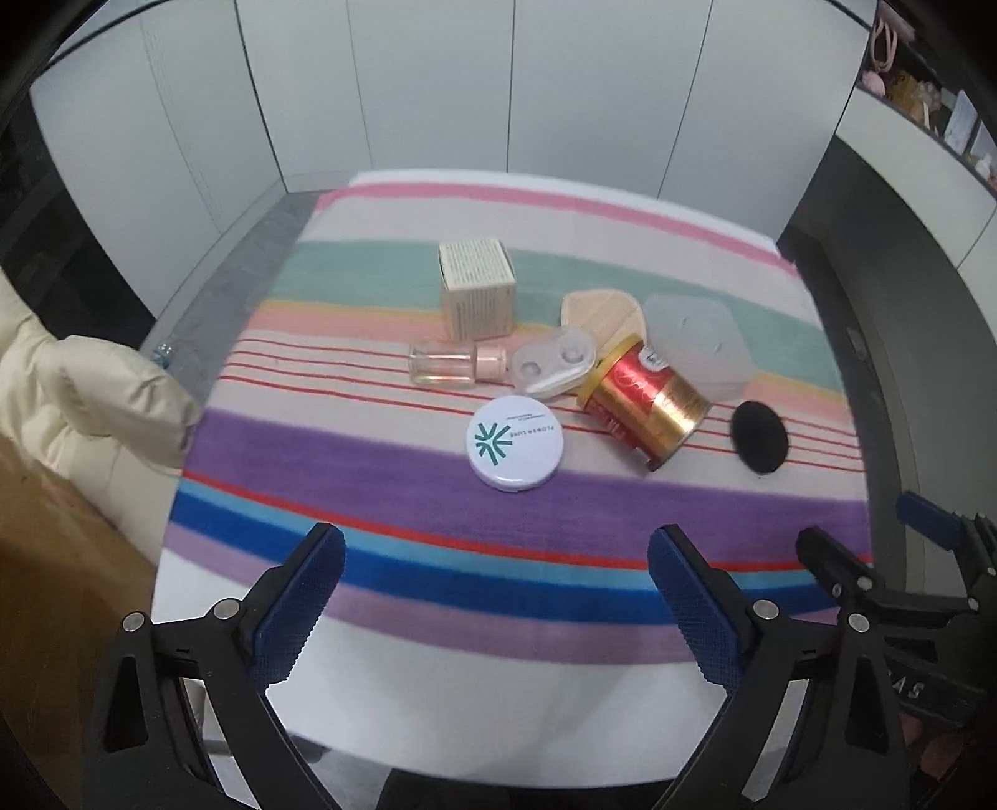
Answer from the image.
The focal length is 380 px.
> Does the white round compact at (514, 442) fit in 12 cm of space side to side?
Yes
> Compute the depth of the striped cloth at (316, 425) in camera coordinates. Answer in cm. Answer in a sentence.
The striped cloth at (316, 425) appears at a camera distance of 23.4 cm.
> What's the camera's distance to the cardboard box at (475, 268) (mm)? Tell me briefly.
The depth of the cardboard box at (475, 268) is 229 mm.
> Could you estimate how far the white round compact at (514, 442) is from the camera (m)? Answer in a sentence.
The white round compact at (514, 442) is at a depth of 0.216 m.
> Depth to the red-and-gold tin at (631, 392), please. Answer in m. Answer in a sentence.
From the lens, the red-and-gold tin at (631, 392) is about 0.195 m away.
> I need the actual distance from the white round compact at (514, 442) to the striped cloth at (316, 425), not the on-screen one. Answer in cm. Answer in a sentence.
The 3D distance between the white round compact at (514, 442) and the striped cloth at (316, 425) comes to 13.0 cm.
